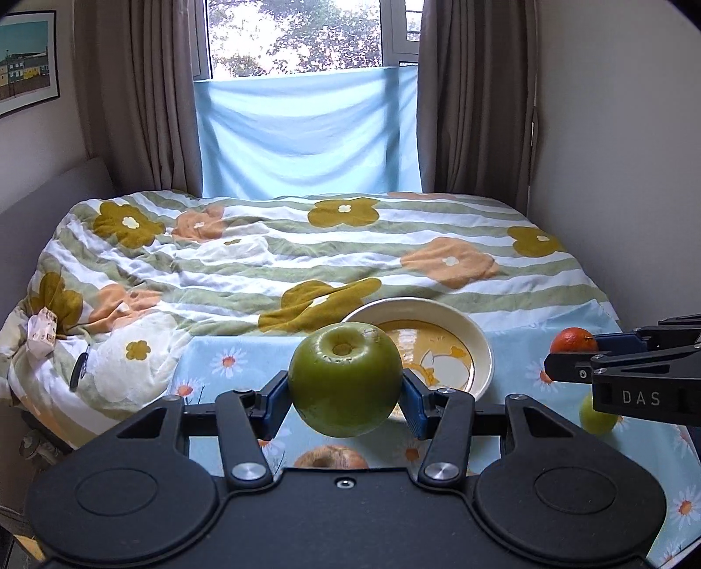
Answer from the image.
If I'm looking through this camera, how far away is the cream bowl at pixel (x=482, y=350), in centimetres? It's about 38.1 cm away.
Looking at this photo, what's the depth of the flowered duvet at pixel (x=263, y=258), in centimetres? Estimated at 98.8 cm.
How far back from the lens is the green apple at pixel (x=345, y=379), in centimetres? Estimated at 11.8 cm.
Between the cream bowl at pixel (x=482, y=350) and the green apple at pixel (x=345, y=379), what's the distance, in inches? I'd say 12.4 in.
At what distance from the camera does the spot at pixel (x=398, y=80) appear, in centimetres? The depth is 128.5 cm.
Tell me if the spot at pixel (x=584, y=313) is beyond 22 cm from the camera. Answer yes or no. yes
